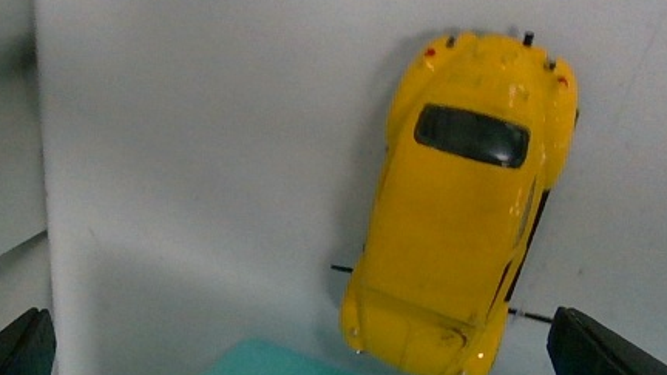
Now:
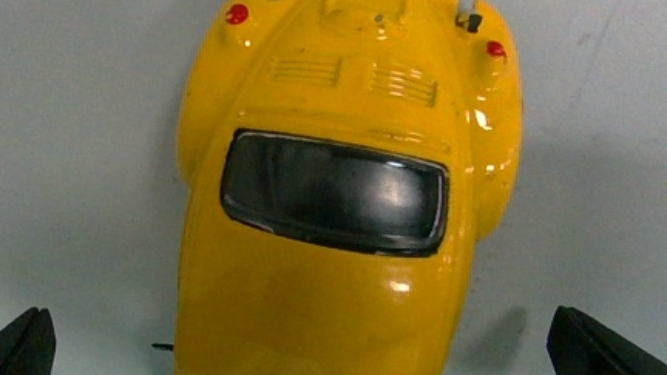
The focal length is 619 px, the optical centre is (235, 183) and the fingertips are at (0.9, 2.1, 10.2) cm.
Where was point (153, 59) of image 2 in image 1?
[375, 79]
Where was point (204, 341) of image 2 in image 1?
[394, 205]
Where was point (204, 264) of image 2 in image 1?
[402, 166]
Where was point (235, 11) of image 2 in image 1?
[428, 51]
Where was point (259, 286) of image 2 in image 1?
[428, 178]
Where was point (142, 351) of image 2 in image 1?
[324, 270]
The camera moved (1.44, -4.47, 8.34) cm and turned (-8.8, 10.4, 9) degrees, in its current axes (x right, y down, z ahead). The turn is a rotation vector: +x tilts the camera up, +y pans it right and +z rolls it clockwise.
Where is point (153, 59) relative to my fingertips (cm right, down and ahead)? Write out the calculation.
Same point in image 1: (375, 79)
Lens distortion: small
Corrected for the turn = (375, 79) rotated by (8.8, -10.4, -9) degrees = (238, -31)
Shift in y = -31 - 59 = -90 px
Pixels from centre = -31 - 183 = -214 px
Depth = (focal length × move down - pixels from centre × move ahead) / shift = (619 × (-4.47) - (-214) × 8.34) / (-90) = (-2766.93 - (-1784.76)) / (-90) = -982.17 / (-90) = 10.9 cm
Right of the camera = (x - centre x) × depth / focal length = (153 - 235) × 10.9 / 619 = -1.4 cm
Down from the camera = (y - centre y) × depth / focal length = (59 - 183) × 10.9 / 619 = -2.2 cm
From the fingertips = (right, down, depth) - fingertips = (-1.4, -2.2, 10.9) - (0.9, 2.1, 10.2) = (-2.3, -4.3, 0.7) cm
Between the fingers? no
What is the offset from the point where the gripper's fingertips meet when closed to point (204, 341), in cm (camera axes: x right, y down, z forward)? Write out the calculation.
Same point in image 1: (394, 205)
Lens distortion: small
Corrected for the turn = (394, 205) rotated by (8.8, -10.4, -9) degrees = (273, 94)
Shift in y = 94 - 341 = -247 px
Pixels from centre = 94 - 183 = -89 px
Depth = (focal length × move down - pixels from centre × move ahead) / shift = (619 × (-4.47) - (-89) × 8.34) / (-247) = (-2766.93 - (-742.26)) / (-247) = -2024.67 / (-247) = 8.2 cm
Right of the camera = (x - centre x) × depth / focal length = (204 - 235) × 8.2 / 619 = -0.4 cm
Down from the camera = (y - centre y) × depth / focal length = (341 - 183) × 8.2 / 619 = 2.1 cm
From the fingertips = (right, down, depth) - fingertips = (-0.4, 2.1, 8.2) - (0.9, 2.1, 10.2) = (-1.3, 0.0, -2.0) cm
Between the fingers? yes
